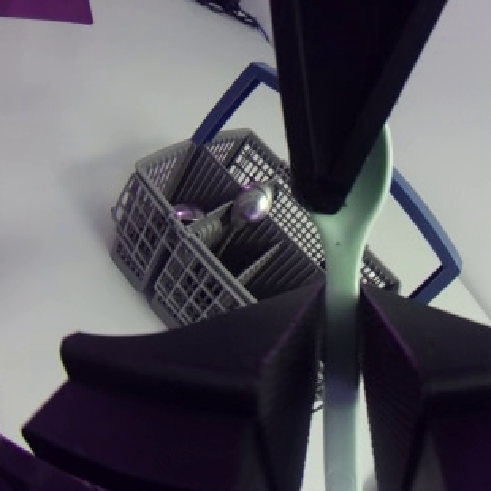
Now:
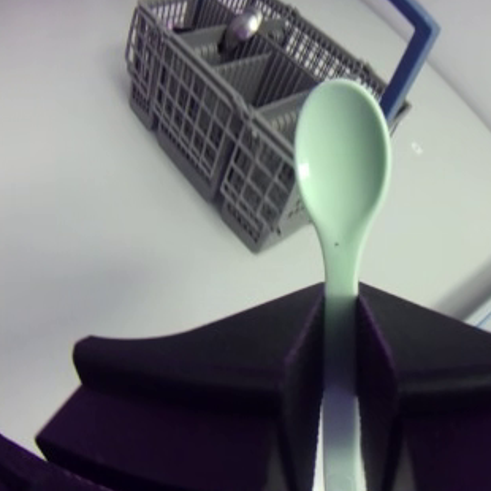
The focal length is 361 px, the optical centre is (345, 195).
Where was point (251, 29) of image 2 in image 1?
[260, 209]
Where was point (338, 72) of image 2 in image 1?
hidden
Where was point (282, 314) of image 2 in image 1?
on the gripper
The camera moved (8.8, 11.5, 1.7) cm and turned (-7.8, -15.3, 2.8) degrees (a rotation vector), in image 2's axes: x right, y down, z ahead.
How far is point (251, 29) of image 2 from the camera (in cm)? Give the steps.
Match in image 1: (260, 209)
Lens distortion: too large to triangulate
Estimated depth ~ 27.7 cm
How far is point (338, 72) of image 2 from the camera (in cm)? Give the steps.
Match in image 1: hidden, so can't triangulate
Estimated depth ~ 32.8 cm
